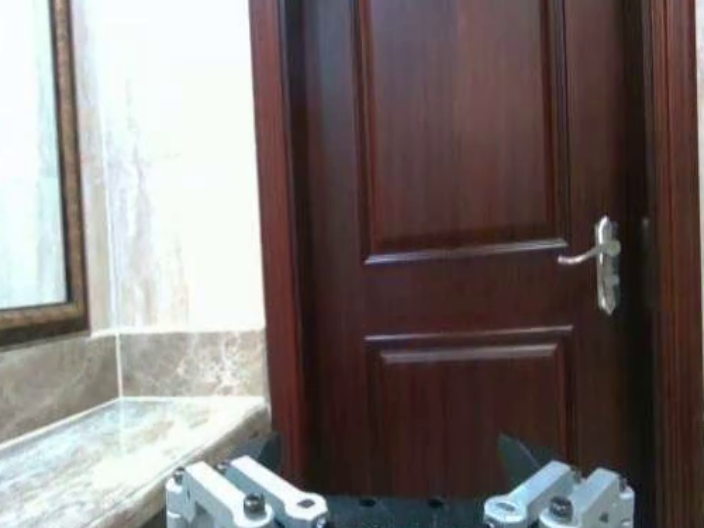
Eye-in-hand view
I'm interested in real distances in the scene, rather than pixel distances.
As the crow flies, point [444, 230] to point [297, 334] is 13.9 inches.
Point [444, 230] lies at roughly 38.7 inches from the camera.
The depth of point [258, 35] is 38.0 inches.
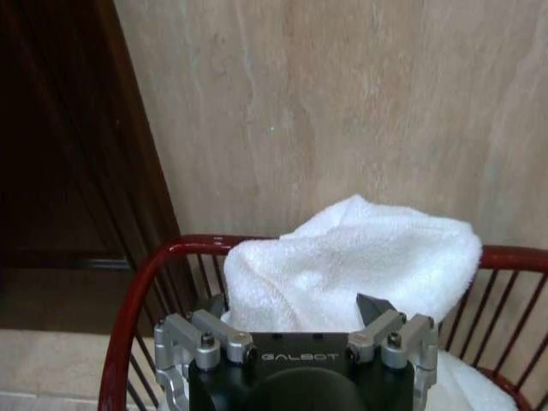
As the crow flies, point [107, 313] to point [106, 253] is 5.8 inches.
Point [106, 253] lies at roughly 19.8 inches from the camera.
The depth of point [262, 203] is 11.6 inches.
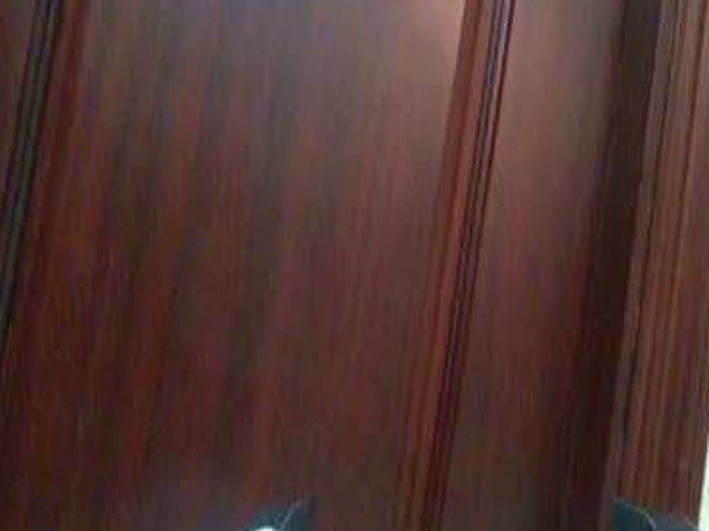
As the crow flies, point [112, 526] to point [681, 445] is 19.7 inches.
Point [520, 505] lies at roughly 22.5 inches from the camera.
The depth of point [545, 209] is 23.4 inches.
